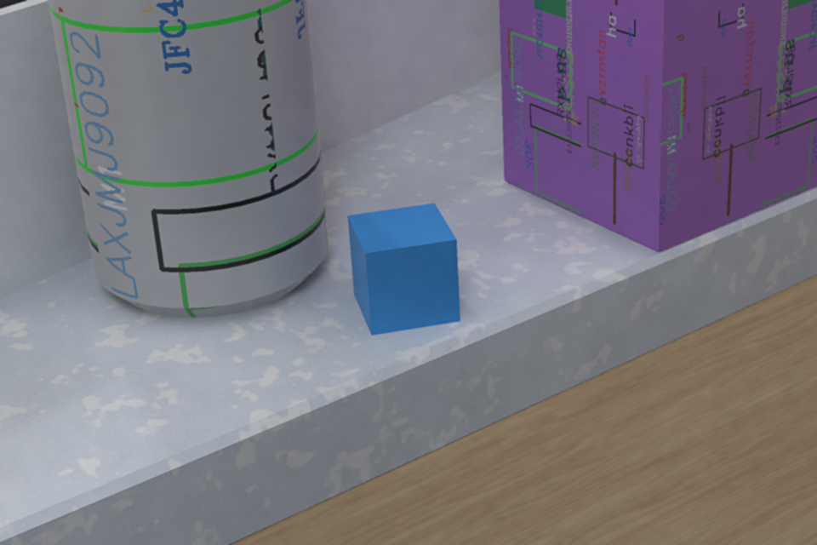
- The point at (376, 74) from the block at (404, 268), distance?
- 14 cm
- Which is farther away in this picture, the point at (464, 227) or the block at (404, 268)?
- The point at (464, 227)
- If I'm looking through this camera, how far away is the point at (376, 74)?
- 49 cm
